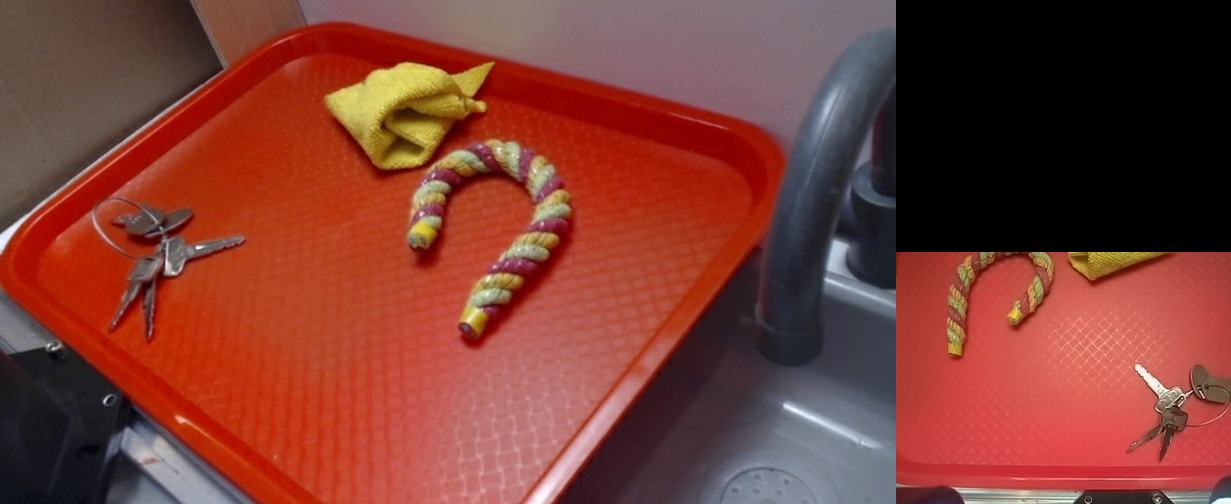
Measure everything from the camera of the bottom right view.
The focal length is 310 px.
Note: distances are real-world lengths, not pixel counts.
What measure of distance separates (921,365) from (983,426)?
87 mm

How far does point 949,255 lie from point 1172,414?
10.55 inches

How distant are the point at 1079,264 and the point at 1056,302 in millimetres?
42

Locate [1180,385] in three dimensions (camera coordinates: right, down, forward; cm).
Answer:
(10.8, 0.6, 28.1)

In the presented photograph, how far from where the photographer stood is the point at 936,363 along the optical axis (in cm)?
30.2

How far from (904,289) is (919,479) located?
0.618 ft

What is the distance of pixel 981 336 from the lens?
302 mm

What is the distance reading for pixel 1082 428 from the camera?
0.929 ft

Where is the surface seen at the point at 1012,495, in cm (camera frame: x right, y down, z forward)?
(-4.8, 11.1, 28.9)

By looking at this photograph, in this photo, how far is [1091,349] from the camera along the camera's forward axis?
293 mm

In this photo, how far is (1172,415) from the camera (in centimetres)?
27.5

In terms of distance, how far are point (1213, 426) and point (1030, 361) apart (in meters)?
0.180

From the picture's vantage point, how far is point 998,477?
0.886 ft

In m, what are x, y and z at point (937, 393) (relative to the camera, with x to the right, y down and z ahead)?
(-0.120, 0.015, 0.298)

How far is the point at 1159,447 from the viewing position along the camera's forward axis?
275mm

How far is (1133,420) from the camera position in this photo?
281mm

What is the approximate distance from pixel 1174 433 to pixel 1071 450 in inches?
3.73

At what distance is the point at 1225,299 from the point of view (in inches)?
11.46
